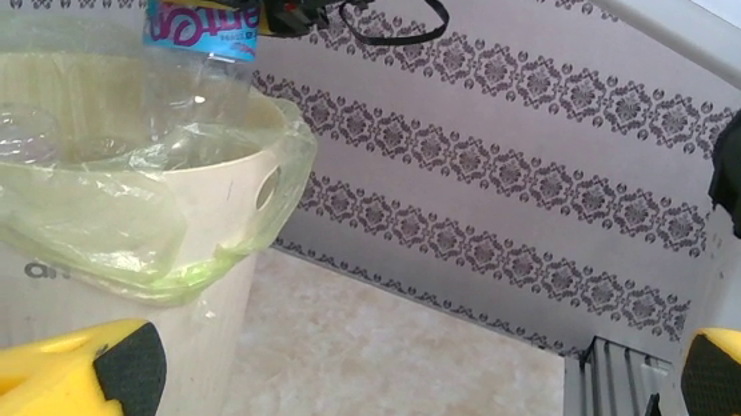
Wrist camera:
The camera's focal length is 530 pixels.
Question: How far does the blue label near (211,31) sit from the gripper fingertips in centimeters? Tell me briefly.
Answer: The gap is 32 cm.

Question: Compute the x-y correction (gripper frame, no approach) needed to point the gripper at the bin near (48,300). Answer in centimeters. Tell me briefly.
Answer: It's 22 cm left and 14 cm down.

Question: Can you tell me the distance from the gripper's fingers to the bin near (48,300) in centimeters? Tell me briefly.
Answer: Approximately 31 cm.

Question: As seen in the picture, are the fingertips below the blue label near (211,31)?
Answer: Yes.

